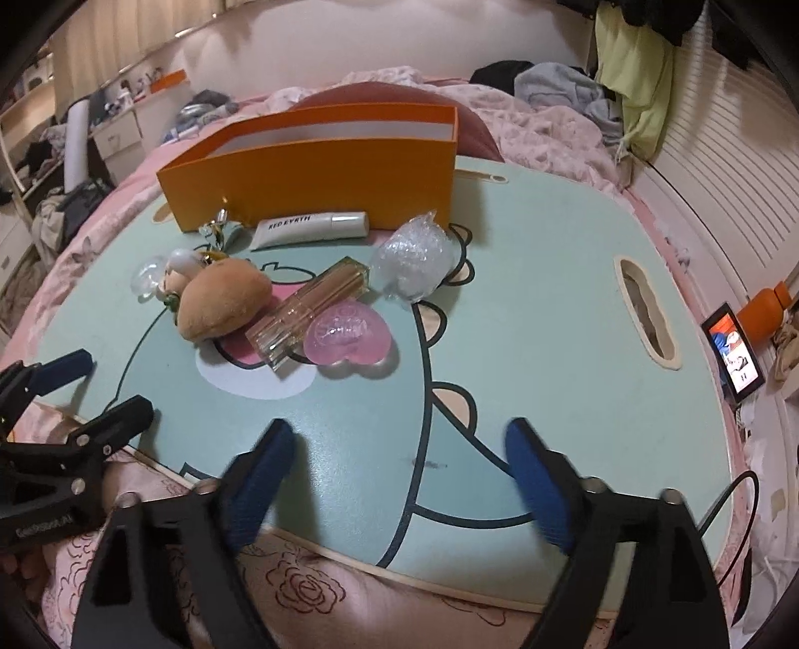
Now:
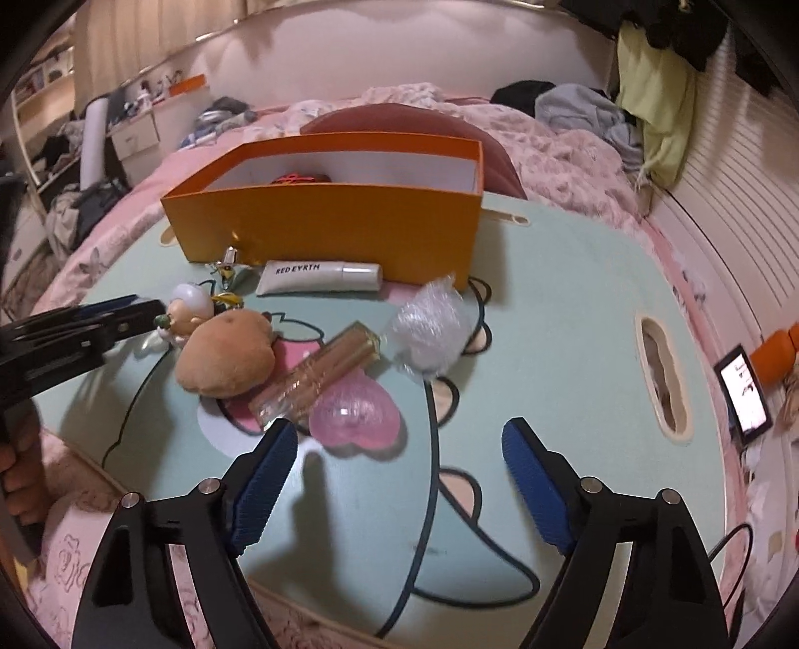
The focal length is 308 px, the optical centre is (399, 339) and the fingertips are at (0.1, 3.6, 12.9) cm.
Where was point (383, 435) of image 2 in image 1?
[376, 353]
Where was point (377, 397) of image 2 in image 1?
[368, 319]
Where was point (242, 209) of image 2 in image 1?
[233, 173]
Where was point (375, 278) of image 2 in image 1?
[362, 225]
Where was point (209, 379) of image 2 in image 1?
[203, 321]
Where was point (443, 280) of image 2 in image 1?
[424, 216]
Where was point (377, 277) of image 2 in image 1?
[364, 223]
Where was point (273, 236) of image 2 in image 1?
[264, 197]
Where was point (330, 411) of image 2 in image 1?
[324, 331]
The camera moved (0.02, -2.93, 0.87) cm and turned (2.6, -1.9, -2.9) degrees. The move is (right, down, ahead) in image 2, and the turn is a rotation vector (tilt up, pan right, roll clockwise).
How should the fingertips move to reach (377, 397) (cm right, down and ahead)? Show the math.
Same point in image 1: (368, 319)
Lens distortion: small
Corrected for the turn = (368, 319) rotated by (-2.6, 1.9, 2.9) degrees = (379, 332)
Shift in y = 332 − 397 = -65 px
Pixels from centre = 332 − 339 = -7 px
Depth = (focal length × move down − pixels from centre × move ahead) / shift = (308 × (-2.93) − (-7) × 0.87) / (-65) = (-902.44 − (-6.09)) / (-65) = -896.35 / (-65) = 13.8 cm
Right of the camera = (x − centre x) × depth / focal length = (377 − 399) × 13.8 / 308 = -1.0 cm
Down from the camera = (y − centre y) × depth / focal length = (397 − 339) × 13.8 / 308 = 2.6 cm
From the fingertips = (right, down, depth) − fingertips = (-1.0, 2.6, 13.8) − (0.1, 3.6, 12.9) = (-1.1, -1.0, 0.9) cm
Is that point where the fingertips would close? maybe
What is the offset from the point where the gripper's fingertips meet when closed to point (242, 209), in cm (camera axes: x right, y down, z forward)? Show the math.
Same point in image 1: (233, 173)
Lens distortion: too large to triangulate
Depth by eye ≈ 16.9 cm
Right of the camera ≈ -10.2 cm
Down from the camera ≈ -8.5 cm
From the fingertips = (right, down, depth) − fingertips = (-10.2, -8.5, 16.9) − (0.1, 3.6, 12.9) = (-10.3, -12.1, 4.0) cm
Is that point where the fingertips would close? no
